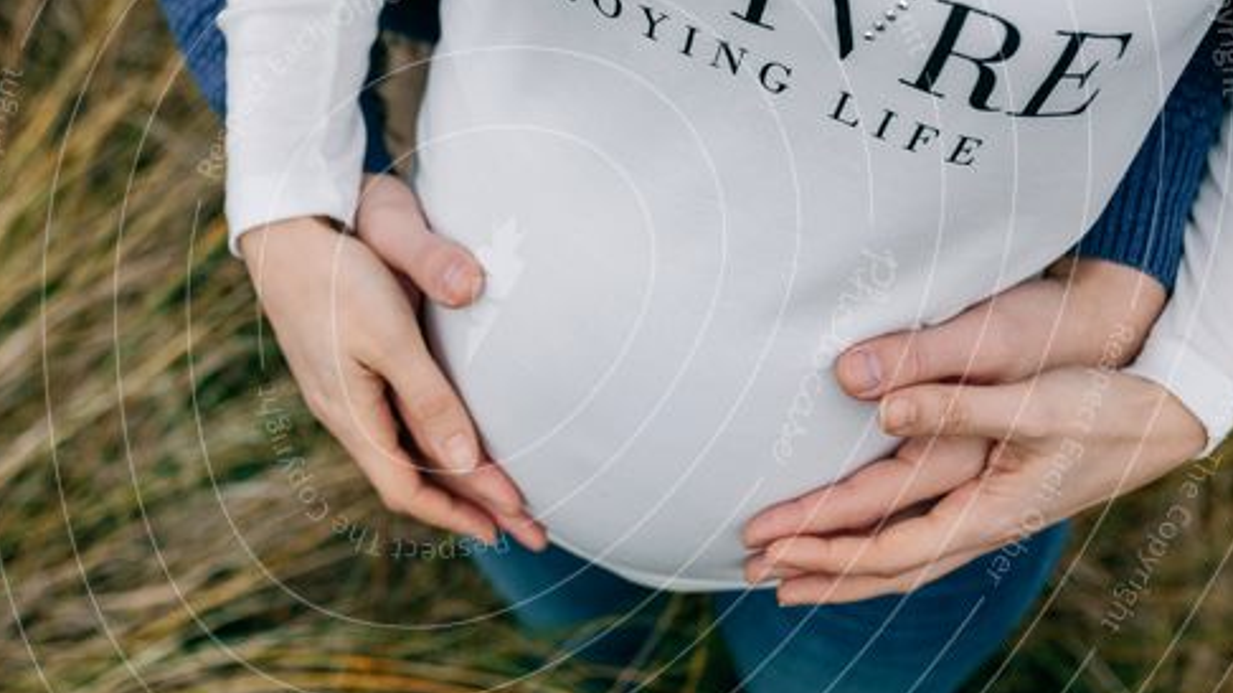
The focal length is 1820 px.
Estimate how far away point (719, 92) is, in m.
0.73
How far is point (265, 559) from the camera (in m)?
1.32
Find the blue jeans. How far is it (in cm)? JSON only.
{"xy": [802, 646], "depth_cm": 99.4}
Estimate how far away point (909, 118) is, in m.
0.72
